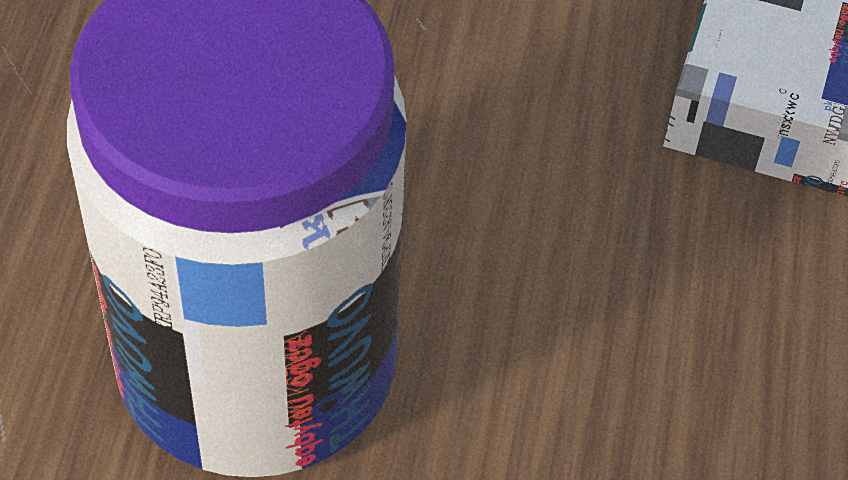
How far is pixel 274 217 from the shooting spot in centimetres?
37.5

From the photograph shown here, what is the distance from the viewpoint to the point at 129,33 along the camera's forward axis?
1.273ft

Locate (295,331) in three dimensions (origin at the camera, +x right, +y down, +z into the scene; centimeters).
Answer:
(-2.8, 2.0, 40.8)

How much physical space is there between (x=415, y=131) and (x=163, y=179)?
0.559 feet

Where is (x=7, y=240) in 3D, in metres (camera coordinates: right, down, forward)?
(-0.113, 0.000, 0.506)

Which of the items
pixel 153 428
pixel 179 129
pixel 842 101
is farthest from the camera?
pixel 842 101

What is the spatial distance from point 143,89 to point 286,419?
9.8 centimetres

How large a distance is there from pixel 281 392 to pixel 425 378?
0.066 metres

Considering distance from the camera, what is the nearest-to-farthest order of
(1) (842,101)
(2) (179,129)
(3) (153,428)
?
(2) (179,129)
(3) (153,428)
(1) (842,101)

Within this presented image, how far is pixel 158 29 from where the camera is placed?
1.276ft

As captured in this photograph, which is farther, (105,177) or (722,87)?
(722,87)

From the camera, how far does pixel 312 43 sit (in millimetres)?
388

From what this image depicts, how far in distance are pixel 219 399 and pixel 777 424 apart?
148 mm

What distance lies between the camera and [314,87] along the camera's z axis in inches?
15.04

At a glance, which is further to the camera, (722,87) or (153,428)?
(722,87)

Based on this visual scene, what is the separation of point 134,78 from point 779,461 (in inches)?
7.82

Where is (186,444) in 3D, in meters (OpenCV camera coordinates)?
(-0.058, 0.050, 0.455)

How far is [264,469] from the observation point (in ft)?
1.508

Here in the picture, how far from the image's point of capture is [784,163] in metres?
0.519

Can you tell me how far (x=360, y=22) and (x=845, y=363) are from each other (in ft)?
0.586

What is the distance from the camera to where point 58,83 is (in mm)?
536

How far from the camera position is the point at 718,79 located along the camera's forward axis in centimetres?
50.8
